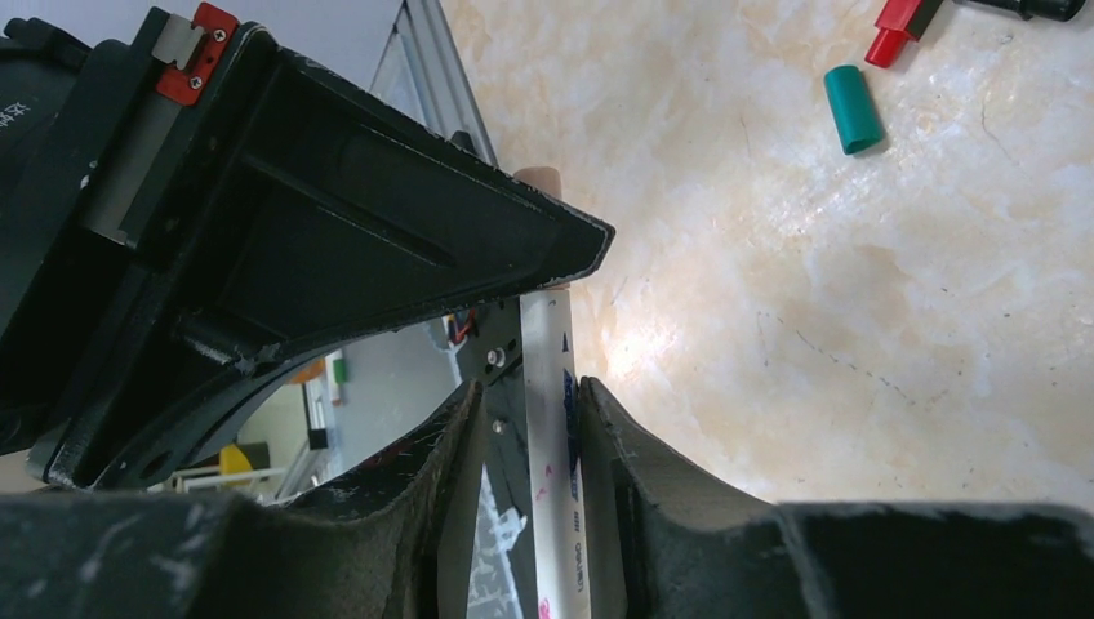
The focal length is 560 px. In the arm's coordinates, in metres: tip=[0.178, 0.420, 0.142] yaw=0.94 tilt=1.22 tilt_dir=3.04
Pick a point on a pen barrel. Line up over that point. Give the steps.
Pen barrel: pixel (548, 426)
Spot straight below the gripper: (790, 380)
Offset right in the picture: about 0.012 m (as if seen from straight overhead; perspective puts the point's pixel left of the landing spot)
Offset up in the picture: about -0.008 m
Picture right, in the arm's axes = (cos(yaw), sin(yaw)) = (cos(0.94), sin(0.94)) = (0.590, 0.808)
Picture up, in the arm's axes = (-sin(yaw), cos(yaw)) = (-0.808, 0.590)
Move = offset right * picture right + offset up * picture up = 0.012 * (0.590, 0.808) + (-0.008) * (-0.808, 0.590) = (0.014, 0.005) m
Goal = tip + move = (0.178, 0.420) + (0.014, 0.005) = (0.192, 0.425) m
Distance to move = sqrt(0.014^2 + 0.005^2) = 0.015 m
Already lined up (within 0.02 m)? 0.015 < 0.02, so yes
